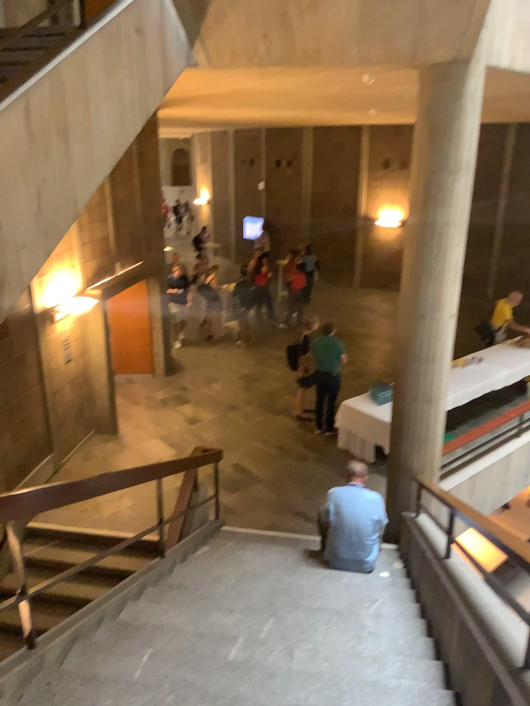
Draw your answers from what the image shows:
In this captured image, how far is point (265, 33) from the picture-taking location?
184 inches

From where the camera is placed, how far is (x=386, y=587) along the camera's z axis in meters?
4.22

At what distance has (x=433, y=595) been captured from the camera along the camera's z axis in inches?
141

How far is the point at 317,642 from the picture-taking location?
3.18 metres

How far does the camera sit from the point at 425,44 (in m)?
4.43

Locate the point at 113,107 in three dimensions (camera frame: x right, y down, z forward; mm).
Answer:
(-906, -1430, 3525)

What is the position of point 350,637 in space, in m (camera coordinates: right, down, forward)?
(0.49, 1.64, 3.29)

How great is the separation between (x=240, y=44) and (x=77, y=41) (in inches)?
83.1

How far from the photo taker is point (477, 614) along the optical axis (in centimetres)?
281

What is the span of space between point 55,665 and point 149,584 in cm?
119

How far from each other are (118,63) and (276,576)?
12.0 feet

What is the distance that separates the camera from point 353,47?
15.2ft

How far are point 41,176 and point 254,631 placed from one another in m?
2.66

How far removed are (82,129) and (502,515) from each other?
9.44 feet

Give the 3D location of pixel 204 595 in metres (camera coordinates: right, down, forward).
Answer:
(-0.39, 1.63, 3.81)

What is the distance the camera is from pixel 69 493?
273cm

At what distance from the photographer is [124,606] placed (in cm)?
343
